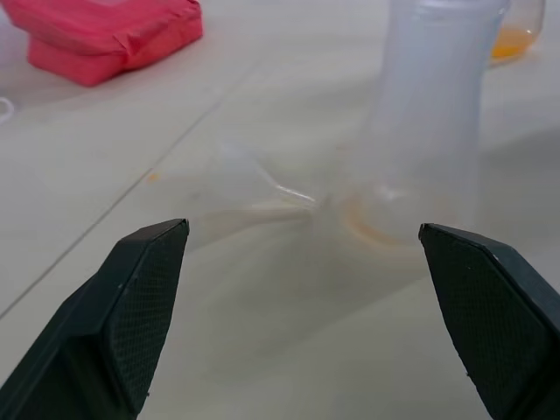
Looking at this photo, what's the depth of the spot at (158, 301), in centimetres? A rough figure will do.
That's 8 cm.
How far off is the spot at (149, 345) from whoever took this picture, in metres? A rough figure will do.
About 0.07 m.
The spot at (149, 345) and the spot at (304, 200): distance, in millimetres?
approx 182 mm
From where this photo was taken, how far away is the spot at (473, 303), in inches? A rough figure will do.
About 3 in.
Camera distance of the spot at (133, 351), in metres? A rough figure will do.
Roughly 0.06 m.
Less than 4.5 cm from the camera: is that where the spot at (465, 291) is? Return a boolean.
False
